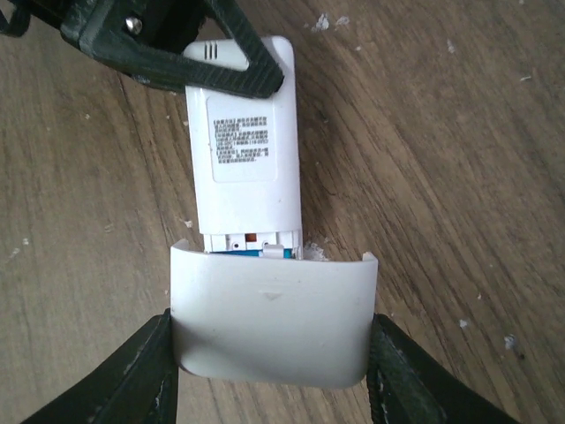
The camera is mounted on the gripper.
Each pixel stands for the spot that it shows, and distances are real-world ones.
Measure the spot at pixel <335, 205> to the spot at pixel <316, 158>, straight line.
32 millimeters.
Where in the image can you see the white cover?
<269, 323>
